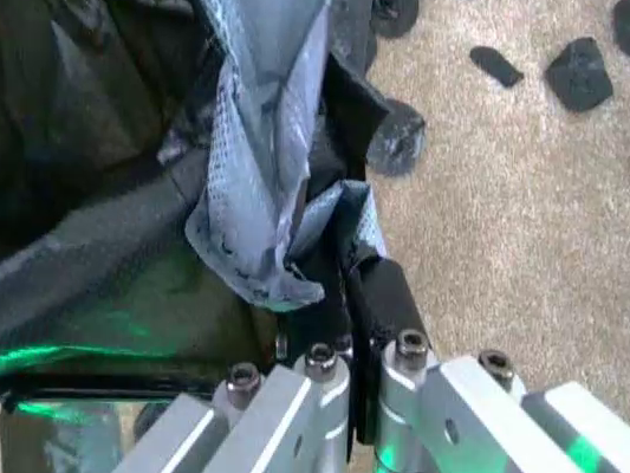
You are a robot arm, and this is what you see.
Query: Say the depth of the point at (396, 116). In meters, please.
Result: approx. 0.395 m
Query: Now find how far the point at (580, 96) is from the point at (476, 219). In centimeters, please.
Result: approx. 15.6 cm
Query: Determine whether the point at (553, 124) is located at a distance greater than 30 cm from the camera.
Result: yes
